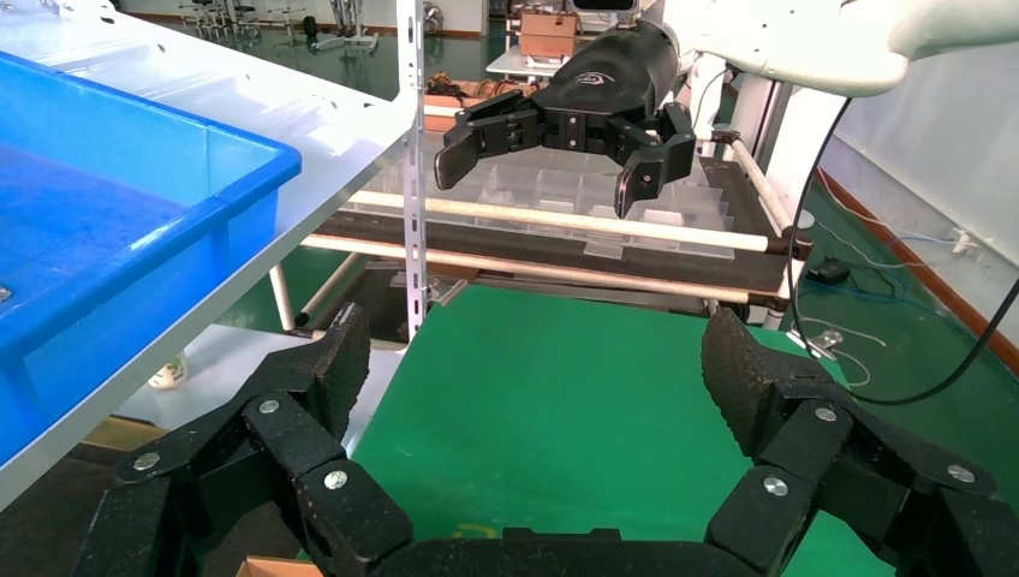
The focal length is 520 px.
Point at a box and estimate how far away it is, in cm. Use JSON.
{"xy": [546, 27], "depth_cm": 267.7}
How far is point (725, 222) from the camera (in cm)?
101.0
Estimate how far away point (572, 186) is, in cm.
110.4
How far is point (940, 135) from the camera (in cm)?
238.5
